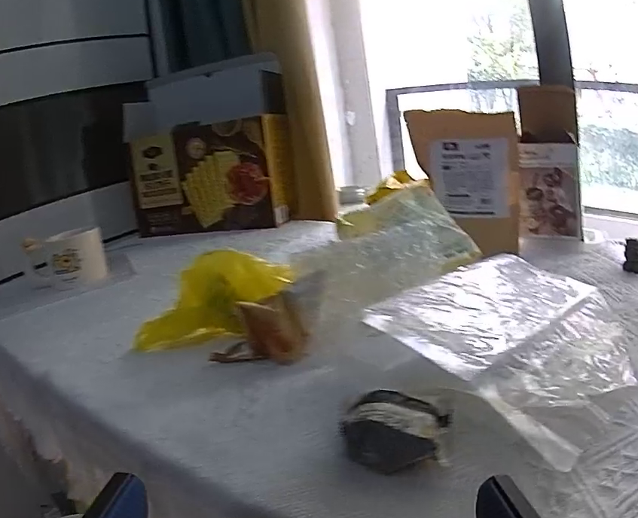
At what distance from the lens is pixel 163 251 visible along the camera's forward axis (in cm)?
78.6

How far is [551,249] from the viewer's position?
0.545 meters

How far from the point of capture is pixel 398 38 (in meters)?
2.431

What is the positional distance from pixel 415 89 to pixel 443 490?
8.351 ft

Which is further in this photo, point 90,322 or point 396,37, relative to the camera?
point 396,37

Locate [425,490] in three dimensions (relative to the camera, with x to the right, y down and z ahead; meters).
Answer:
(0.049, 0.102, 0.184)

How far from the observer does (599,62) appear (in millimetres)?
1808

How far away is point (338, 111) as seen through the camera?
2516 millimetres

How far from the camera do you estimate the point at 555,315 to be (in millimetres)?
244

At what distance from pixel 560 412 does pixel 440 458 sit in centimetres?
6.9

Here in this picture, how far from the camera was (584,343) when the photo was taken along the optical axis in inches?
9.61

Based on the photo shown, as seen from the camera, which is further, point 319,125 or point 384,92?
point 384,92

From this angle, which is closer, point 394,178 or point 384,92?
point 394,178

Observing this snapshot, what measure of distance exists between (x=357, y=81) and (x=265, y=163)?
1.840 m

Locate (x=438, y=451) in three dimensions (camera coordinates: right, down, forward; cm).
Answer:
(5.6, 8.7, 19.4)

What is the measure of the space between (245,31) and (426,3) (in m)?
1.823

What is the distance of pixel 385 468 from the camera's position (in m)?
0.196
